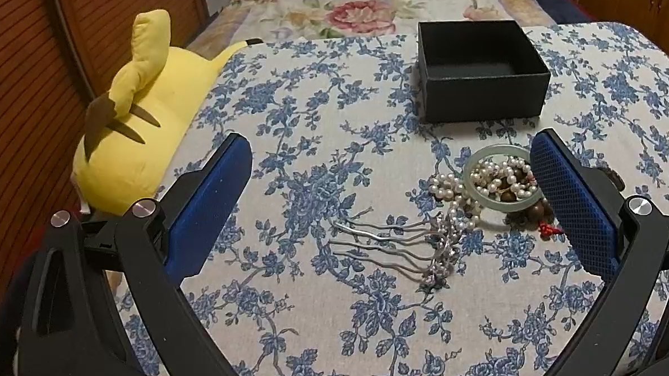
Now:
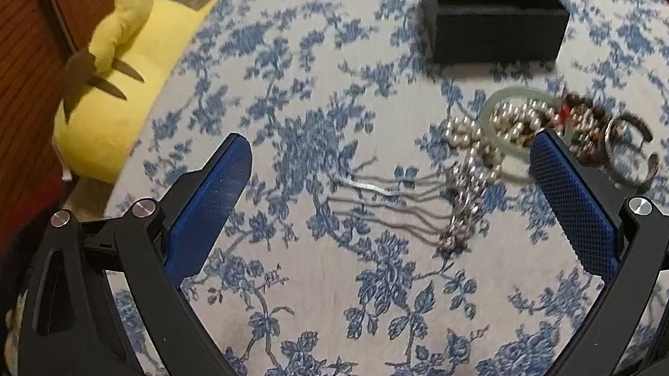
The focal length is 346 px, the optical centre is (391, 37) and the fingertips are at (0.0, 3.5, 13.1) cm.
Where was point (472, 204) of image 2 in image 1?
[450, 248]
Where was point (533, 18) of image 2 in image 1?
[516, 80]
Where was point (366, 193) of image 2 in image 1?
[362, 238]
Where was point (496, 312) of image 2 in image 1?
[468, 338]
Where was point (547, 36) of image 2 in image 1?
[529, 95]
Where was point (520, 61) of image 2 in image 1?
[505, 119]
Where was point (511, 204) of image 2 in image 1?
[487, 248]
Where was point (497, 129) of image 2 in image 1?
[476, 184]
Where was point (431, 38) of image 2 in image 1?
[424, 100]
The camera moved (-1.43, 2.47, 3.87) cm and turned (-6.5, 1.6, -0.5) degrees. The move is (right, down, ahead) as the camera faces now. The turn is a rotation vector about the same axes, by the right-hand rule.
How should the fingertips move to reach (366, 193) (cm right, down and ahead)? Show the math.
Match in image 1: (362, 238)
Lens distortion: too large to triangulate
Estimated depth ~ 21.1 cm
Right of the camera ~ -1.7 cm
Down from the camera ~ 10.3 cm
From the fingertips = (right, down, depth) - fingertips = (-1.7, 10.3, 21.1) - (0.0, 3.5, 13.1) = (-1.7, 6.8, 8.0) cm
Between the fingers? no
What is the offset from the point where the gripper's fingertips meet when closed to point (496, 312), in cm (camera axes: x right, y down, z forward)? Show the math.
Match in image 1: (468, 338)
Lens distortion: too large to triangulate
Estimated depth ~ 13.9 cm
Right of the camera ~ 5.8 cm
Down from the camera ~ 15.2 cm
From the fingertips = (right, down, depth) - fingertips = (5.8, 15.2, 13.9) - (0.0, 3.5, 13.1) = (5.8, 11.7, 0.8) cm
Between the fingers? no
